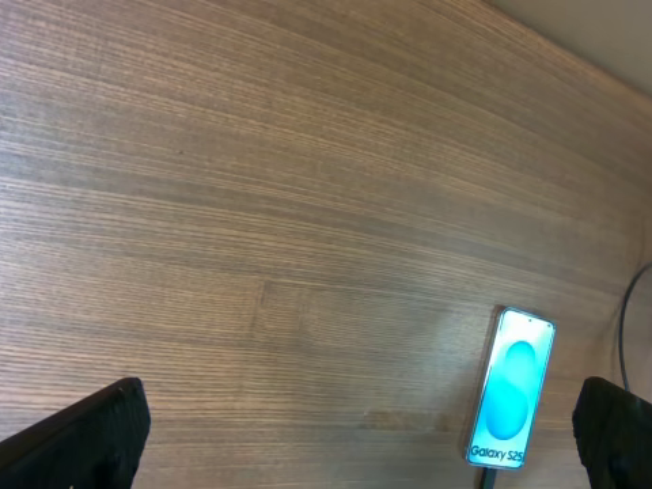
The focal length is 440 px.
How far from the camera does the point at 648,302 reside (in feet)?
1.58

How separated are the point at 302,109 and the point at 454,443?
316 millimetres

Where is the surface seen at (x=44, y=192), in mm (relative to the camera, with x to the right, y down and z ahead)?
(-171, -32, 282)

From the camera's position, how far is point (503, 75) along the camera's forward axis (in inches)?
15.91

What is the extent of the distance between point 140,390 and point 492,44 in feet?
1.38

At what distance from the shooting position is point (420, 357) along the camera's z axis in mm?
374

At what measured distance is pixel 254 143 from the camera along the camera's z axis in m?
0.33

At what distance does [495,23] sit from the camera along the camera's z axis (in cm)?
40.0

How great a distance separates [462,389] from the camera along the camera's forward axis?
38.9cm

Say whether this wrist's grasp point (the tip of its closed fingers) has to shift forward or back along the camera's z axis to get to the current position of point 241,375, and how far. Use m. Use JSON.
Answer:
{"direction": "forward", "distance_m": 0.228}

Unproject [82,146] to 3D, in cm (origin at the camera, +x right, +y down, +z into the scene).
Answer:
(-15.2, -6.2, 28.9)

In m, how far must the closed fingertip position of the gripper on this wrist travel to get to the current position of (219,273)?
0.24

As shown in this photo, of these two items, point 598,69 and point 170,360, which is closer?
point 170,360

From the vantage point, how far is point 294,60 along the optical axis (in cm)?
33.5

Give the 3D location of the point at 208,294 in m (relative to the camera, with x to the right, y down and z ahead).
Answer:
(-0.081, 0.035, 0.315)

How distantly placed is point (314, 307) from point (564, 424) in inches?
12.05

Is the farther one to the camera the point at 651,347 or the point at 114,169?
the point at 651,347

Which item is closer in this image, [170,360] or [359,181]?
[170,360]

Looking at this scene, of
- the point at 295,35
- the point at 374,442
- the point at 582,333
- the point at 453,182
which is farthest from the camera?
the point at 582,333

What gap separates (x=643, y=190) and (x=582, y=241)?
0.391 ft

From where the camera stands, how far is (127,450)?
0.296ft

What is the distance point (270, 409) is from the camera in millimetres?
330

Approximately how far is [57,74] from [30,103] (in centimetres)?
2.4

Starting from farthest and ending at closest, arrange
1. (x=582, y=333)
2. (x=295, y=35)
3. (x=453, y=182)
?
1. (x=582, y=333)
2. (x=453, y=182)
3. (x=295, y=35)

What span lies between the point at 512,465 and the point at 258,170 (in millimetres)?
355

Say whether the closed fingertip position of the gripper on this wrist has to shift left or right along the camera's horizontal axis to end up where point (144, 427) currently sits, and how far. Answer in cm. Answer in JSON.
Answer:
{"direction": "left", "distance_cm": 4.6}

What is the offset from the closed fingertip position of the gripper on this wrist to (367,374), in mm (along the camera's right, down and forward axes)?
(27, 71, 262)
